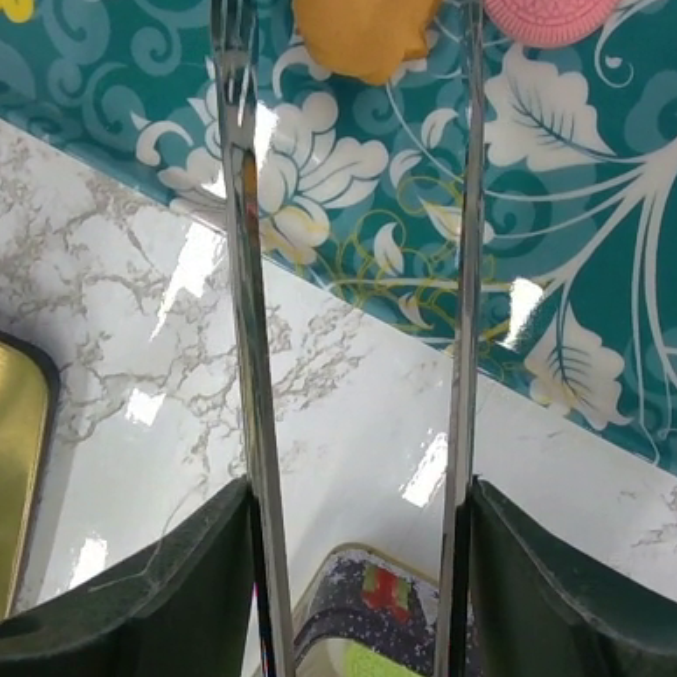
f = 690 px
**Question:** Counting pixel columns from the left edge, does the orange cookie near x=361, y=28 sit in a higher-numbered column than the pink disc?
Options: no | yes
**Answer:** no

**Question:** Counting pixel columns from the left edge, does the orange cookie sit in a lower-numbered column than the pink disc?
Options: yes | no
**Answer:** yes

